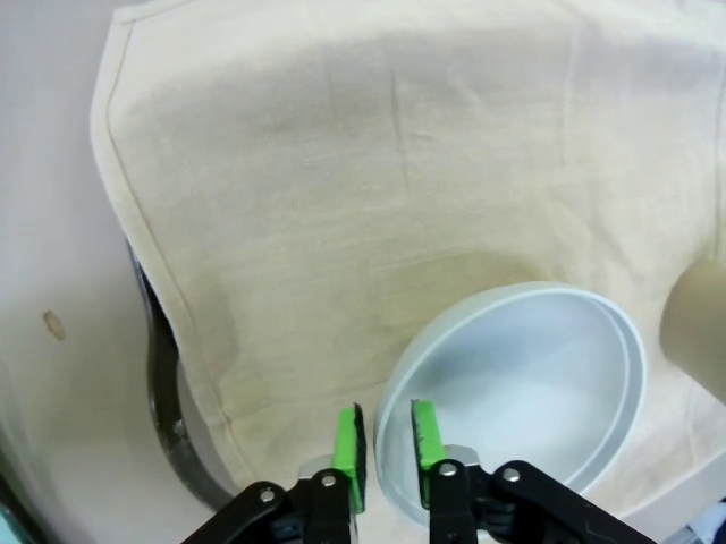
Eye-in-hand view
The camera sees the white-grey bowl located at (516, 397) at a depth of 16.3 centimeters.
The camera sees the surface at (237, 405) at a depth of 17.6 centimeters.
The distance from the camera to the surface at (284, 398) is 17.7 centimeters.
